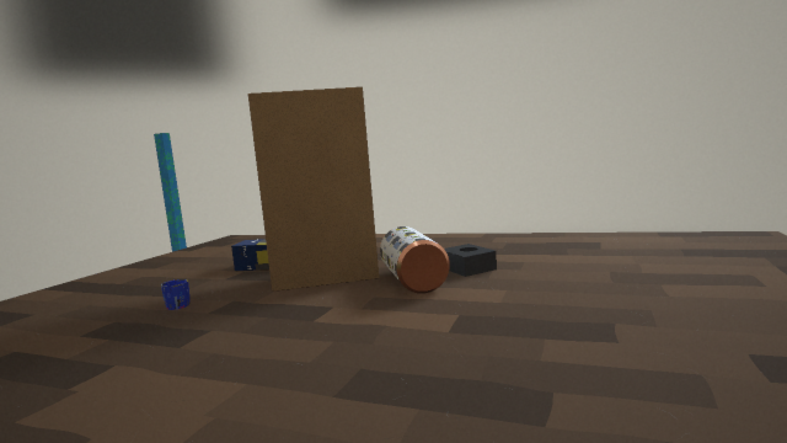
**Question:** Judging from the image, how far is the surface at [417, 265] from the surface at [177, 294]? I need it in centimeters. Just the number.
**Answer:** 30

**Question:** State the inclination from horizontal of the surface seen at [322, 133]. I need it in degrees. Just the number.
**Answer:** 90

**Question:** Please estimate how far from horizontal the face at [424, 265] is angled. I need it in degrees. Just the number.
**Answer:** 90

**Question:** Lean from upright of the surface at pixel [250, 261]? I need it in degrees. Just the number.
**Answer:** 0

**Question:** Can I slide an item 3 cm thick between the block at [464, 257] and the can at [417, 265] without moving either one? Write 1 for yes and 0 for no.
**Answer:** 0

